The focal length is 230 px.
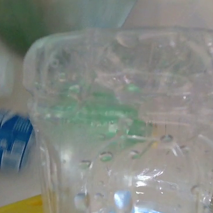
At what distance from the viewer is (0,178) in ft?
0.91

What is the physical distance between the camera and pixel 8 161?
0.25 meters

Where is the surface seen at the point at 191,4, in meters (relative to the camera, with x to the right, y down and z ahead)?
(0.238, -0.288, 0.631)

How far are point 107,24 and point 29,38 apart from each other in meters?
0.11

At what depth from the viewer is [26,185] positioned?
11.29 inches

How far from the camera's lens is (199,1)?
2.145 ft

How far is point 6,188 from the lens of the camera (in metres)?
0.28

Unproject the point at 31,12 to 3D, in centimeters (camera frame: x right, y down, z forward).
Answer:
(-8.8, -11.1, 28.8)

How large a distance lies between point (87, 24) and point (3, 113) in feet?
0.49

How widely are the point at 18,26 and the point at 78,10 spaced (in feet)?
0.30

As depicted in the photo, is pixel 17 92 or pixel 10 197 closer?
pixel 10 197

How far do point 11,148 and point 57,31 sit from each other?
0.16 metres

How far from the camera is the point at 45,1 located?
0.878ft

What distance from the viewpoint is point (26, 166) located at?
0.30m

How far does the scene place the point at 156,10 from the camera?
55.9cm

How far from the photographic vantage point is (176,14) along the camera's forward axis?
580 mm

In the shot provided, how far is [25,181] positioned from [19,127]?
0.252 ft

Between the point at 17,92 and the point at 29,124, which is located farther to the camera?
the point at 17,92

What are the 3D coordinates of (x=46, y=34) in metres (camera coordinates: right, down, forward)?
(-0.078, -0.095, 0.316)

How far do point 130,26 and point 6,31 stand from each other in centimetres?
25.5
